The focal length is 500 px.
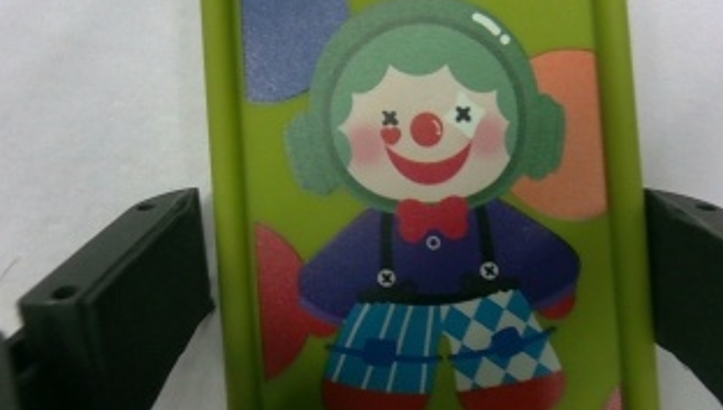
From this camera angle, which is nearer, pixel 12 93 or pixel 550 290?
pixel 550 290

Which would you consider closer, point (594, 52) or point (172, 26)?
point (594, 52)

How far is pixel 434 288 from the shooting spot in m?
0.08

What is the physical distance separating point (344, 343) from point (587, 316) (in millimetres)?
40

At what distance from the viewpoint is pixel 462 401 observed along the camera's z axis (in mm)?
82

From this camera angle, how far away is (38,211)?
103 mm

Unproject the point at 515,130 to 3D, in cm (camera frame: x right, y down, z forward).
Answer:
(2.5, -1.2, 8.1)

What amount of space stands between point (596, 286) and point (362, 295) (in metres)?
0.04

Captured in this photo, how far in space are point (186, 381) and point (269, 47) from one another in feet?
0.20

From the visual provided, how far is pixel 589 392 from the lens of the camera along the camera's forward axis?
8.3 cm

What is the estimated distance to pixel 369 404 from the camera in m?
0.08

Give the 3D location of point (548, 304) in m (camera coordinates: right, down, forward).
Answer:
(0.030, 0.016, 0.082)

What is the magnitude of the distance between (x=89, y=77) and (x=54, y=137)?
0.046ft

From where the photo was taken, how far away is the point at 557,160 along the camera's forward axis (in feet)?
0.27

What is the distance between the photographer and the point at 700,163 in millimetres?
99

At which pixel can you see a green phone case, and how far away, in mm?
[429, 130], 81 mm

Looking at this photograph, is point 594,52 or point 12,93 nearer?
point 594,52

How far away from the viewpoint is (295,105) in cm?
8.2
